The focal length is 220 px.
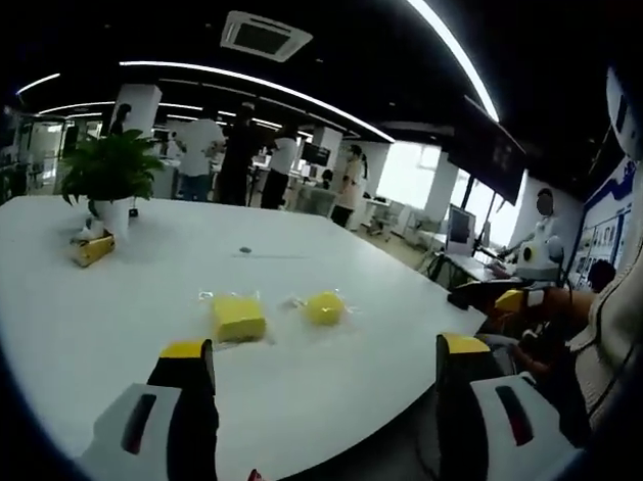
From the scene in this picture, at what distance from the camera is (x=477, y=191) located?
3.808 m

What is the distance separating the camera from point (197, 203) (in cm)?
101.4

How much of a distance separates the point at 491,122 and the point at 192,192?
119.79 inches

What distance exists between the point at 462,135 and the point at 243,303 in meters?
1.019

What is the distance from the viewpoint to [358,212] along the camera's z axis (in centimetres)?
461.8

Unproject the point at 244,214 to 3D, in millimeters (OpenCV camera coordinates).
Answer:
(-394, -131, 1061)

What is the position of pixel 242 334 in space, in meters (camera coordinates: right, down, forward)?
(-0.134, 0.160, 0.327)

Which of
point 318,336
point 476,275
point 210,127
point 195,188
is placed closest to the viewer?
point 318,336

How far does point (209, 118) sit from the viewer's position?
79.30 inches

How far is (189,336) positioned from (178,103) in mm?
6586

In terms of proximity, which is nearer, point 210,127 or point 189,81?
point 210,127

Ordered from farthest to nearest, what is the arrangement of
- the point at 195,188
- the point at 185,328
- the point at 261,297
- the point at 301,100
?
the point at 301,100, the point at 195,188, the point at 261,297, the point at 185,328

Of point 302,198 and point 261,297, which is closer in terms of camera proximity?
point 261,297

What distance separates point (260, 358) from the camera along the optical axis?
1.003ft

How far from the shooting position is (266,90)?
14.216ft

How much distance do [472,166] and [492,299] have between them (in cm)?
78.1

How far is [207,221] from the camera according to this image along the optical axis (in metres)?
0.822

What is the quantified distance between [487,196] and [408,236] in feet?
7.000

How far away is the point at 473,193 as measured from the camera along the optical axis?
12.767ft

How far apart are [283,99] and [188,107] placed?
2.737 meters

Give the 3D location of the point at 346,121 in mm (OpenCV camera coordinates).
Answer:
(729, -3605, 5803)

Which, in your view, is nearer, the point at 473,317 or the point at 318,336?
the point at 318,336

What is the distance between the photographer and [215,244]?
65.0cm
